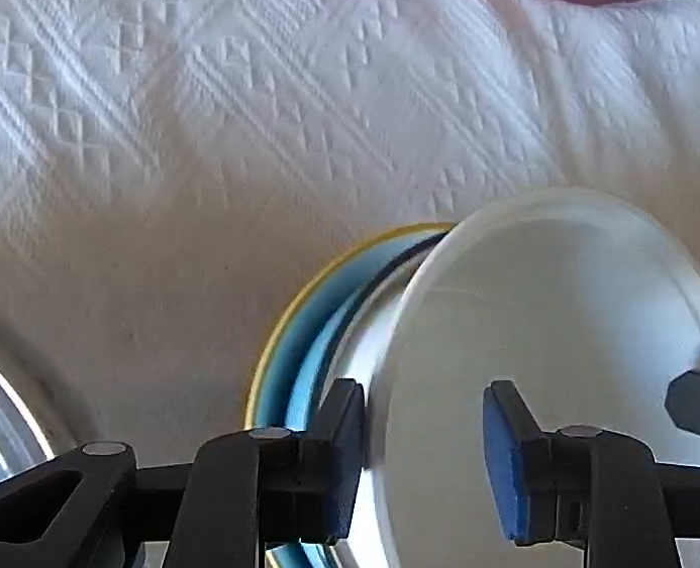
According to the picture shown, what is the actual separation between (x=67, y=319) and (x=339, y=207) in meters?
0.122

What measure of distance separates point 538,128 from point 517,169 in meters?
0.029

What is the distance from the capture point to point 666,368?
0.684 feet

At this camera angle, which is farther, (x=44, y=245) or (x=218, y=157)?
(x=218, y=157)

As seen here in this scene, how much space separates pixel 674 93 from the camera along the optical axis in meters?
0.423

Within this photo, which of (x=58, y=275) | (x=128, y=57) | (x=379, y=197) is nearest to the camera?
(x=58, y=275)

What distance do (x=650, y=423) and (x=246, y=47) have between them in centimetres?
22.4

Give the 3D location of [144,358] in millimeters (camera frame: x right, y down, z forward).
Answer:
(-75, 28, 270)

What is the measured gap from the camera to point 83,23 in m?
0.285

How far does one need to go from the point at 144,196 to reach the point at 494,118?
0.177 m

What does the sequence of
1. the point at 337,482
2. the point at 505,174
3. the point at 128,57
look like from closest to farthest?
the point at 337,482 → the point at 128,57 → the point at 505,174

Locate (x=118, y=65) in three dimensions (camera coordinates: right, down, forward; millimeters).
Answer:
(-95, -86, 288)

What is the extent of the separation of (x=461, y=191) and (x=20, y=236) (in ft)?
0.637

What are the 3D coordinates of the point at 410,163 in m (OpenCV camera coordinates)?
(0.027, -0.054, 0.338)

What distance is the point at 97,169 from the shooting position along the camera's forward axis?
10.95 inches

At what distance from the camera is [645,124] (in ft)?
1.335

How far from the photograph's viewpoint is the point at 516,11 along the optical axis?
387mm

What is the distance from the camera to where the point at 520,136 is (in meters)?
0.368

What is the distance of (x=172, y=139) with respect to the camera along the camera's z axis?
0.963ft

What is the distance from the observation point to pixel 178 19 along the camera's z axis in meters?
0.305

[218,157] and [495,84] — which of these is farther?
[495,84]

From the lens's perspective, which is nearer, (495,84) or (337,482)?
(337,482)

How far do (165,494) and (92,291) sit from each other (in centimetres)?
18.7
